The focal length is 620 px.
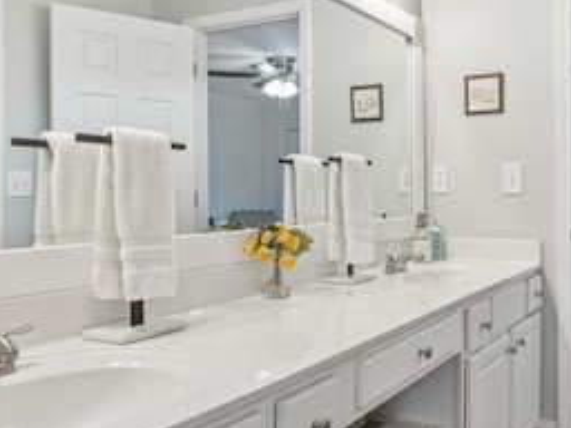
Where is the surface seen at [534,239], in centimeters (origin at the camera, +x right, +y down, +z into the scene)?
(109, 11, 257)

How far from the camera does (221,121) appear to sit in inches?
72.7

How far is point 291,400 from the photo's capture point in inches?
44.5

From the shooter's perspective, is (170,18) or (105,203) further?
(170,18)

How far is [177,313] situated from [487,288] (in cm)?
99

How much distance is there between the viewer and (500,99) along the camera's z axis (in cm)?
265

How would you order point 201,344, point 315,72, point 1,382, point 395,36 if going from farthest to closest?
1. point 395,36
2. point 315,72
3. point 201,344
4. point 1,382

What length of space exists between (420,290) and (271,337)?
0.75m

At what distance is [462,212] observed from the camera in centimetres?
278

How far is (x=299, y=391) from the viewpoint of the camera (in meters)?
1.16

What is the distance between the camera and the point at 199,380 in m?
1.10

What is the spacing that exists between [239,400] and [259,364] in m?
0.17

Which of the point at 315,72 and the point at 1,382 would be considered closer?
the point at 1,382

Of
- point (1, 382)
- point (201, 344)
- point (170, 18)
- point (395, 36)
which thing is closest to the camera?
point (1, 382)

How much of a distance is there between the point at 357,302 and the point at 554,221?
3.91 ft

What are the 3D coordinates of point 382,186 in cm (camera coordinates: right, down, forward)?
(42, -12, 259)

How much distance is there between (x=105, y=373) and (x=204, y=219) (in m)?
0.64

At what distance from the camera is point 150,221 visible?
142cm

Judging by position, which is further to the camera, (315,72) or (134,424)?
(315,72)

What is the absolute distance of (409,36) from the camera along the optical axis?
275 cm

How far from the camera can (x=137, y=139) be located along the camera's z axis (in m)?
1.42

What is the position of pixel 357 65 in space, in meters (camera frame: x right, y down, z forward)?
(0.30, -0.59, 2.46)

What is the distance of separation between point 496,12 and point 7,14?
6.74 ft
